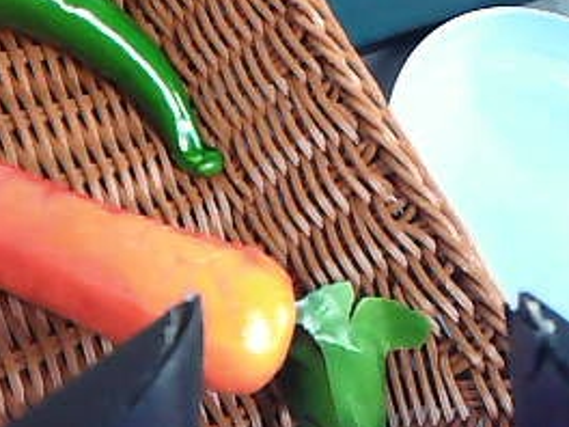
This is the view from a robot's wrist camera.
**Question:** how much farther is pixel (188, 177) compared to the carrot at (31, 246)
Answer in inches. Reply in plain English.
**Answer:** Along the optical axis, pixel (188, 177) is offset behind the carrot at (31, 246) by 2.5 in.

**Question:** What's the camera's distance to the wicker basket at (365, 216) in inches? Reply in plain English.
**Answer:** The wicker basket at (365, 216) sits 11.7 in from the camera.

**Question:** Checking: how far is pixel (533, 262) from the wicker basket at (365, 216) in inches? Reply in plain English.
**Answer:** A straight line from pixel (533, 262) to the wicker basket at (365, 216) would be 4.3 in long.

